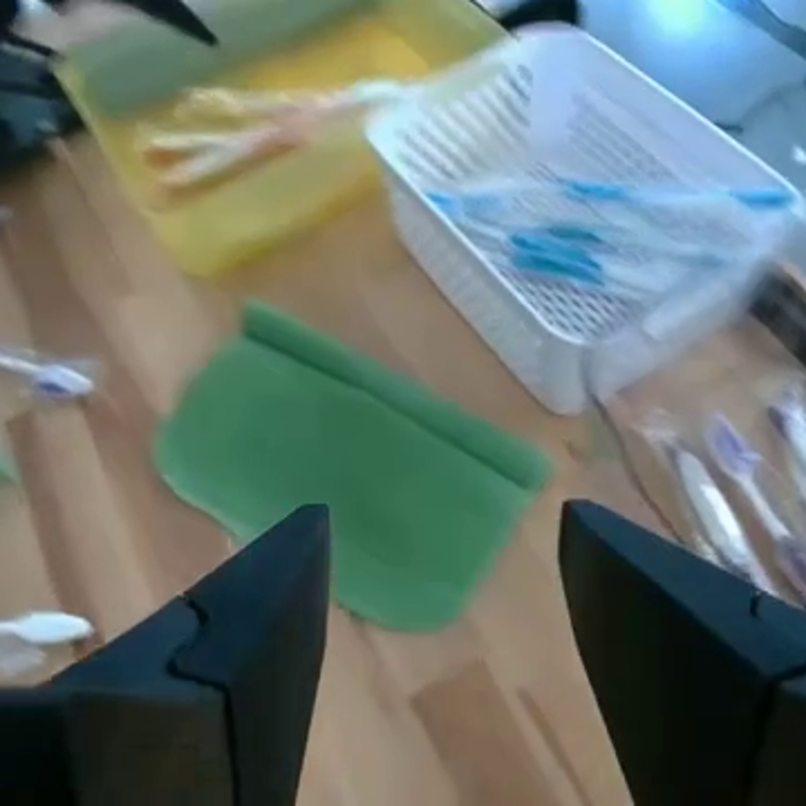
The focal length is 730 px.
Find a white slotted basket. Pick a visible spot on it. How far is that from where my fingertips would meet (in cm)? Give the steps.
Where the fingertips would meet: at (458, 525), depth ≈ 10.9 cm
White slotted basket: at (545, 110), depth ≈ 45.4 cm
Ahead = object depth - fingertip depth = 45.4 - 10.9 = 34.5 cm
Right of the fingertips ≈ 8.8 cm
Down from the fingertips ≈ -20.1 cm
Straight-line distance = √(ahead² + right² + down²) = √(34.5² + 8.8² + (-20.1)²) = 40.9 cm
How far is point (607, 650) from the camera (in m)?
0.088
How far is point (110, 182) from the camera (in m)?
0.508
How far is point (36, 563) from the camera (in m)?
0.374
